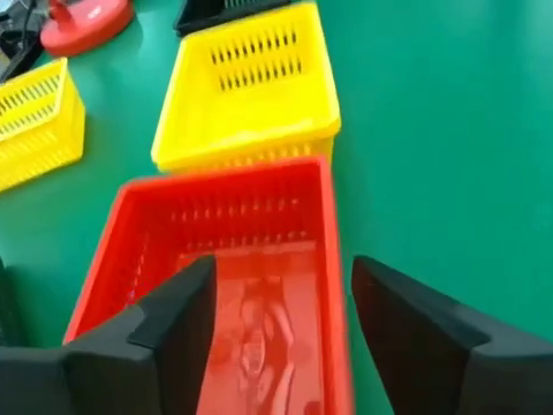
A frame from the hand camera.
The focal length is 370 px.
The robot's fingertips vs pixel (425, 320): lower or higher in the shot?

In the shot, the robot's fingertips appear higher than pixel (425, 320).

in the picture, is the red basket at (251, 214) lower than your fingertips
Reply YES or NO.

NO.

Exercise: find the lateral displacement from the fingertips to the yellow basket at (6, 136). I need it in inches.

8.9 inches left, approximately.

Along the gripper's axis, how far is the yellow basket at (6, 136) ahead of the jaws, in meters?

The yellow basket at (6, 136) is 0.234 meters ahead.

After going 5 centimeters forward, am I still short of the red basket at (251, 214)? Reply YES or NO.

YES

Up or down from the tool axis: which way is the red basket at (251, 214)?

Move the gripper down.

